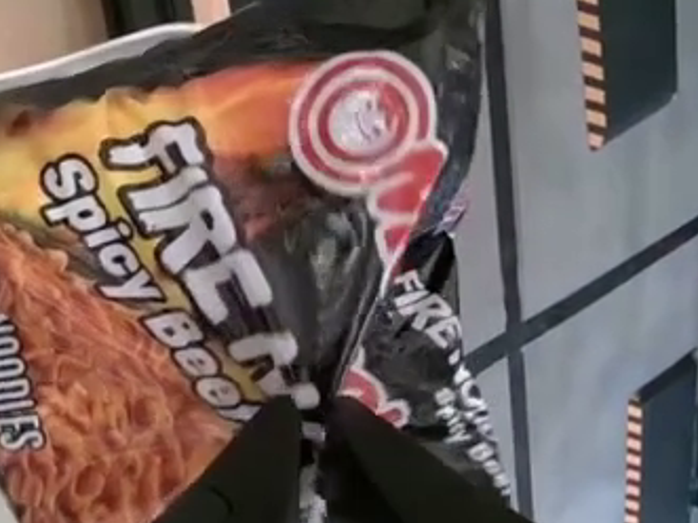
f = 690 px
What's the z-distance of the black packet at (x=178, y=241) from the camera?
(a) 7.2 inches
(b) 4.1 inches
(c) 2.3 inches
(b) 4.1 inches
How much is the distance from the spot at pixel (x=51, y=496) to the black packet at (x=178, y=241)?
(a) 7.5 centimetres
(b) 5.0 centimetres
(b) 5.0 centimetres
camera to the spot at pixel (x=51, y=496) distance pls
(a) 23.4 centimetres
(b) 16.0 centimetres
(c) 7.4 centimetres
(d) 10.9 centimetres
(d) 10.9 centimetres
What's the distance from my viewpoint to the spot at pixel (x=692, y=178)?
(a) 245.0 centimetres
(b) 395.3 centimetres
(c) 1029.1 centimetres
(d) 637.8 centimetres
(a) 245.0 centimetres
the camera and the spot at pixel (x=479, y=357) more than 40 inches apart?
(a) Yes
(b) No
(a) Yes
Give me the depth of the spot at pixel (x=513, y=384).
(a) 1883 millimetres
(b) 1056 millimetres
(a) 1883 millimetres
